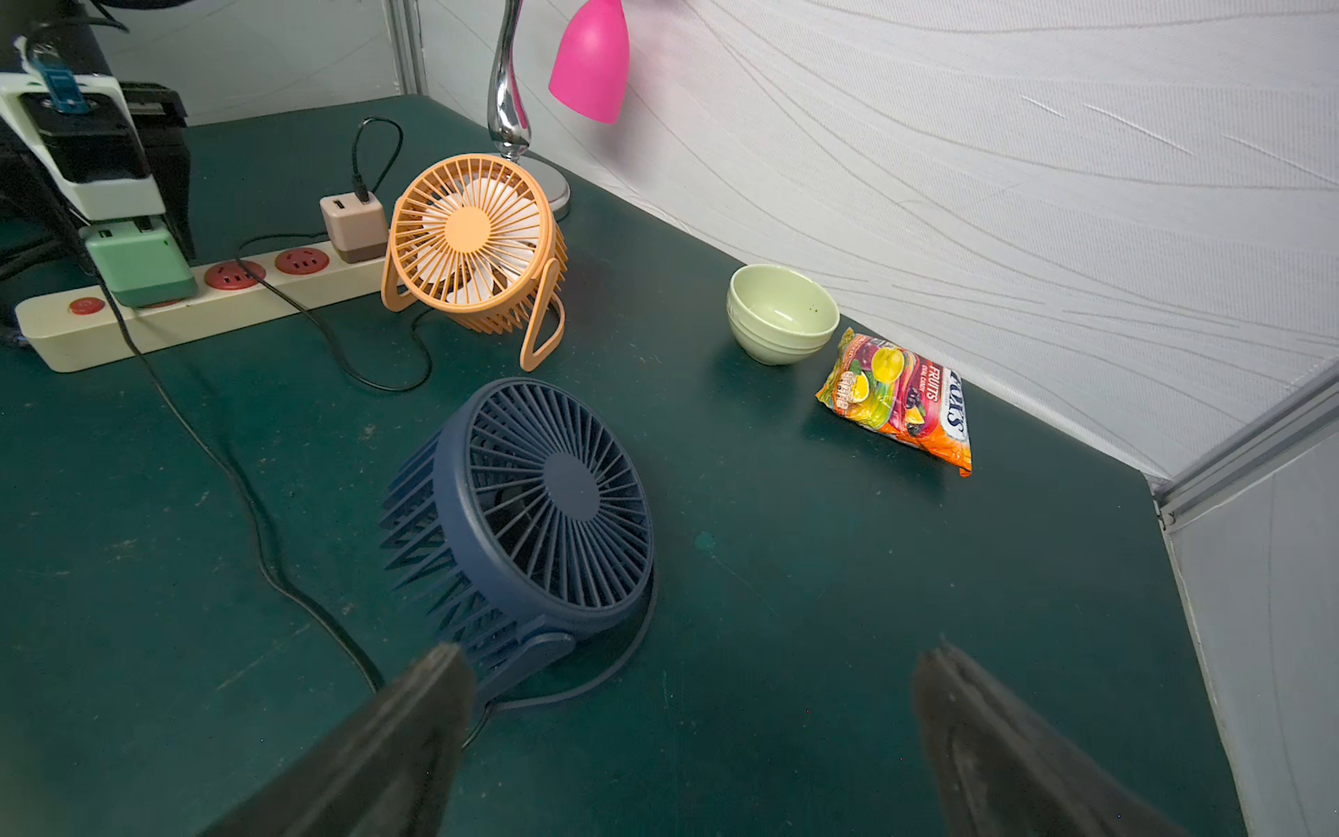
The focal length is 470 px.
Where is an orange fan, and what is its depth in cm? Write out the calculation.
Position in the image: (476, 254)
Edges: (394, 210), (557, 284)
Apparent span = sqrt((557 - 394)^2 + (284 - 210)^2) = 179 px
Physical span ≈ 14.3 cm
Distance = focal length * physical span / apparent span = 470 * 14.3 / 179 = 37.5 cm
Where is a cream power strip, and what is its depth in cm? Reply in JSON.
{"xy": [164, 326], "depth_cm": 34.2}
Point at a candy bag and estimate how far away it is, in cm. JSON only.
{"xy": [890, 390], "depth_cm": 45.9}
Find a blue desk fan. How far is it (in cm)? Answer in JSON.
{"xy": [518, 515], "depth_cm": 20.8}
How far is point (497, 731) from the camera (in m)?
0.25
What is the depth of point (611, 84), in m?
0.53
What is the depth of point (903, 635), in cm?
33.9
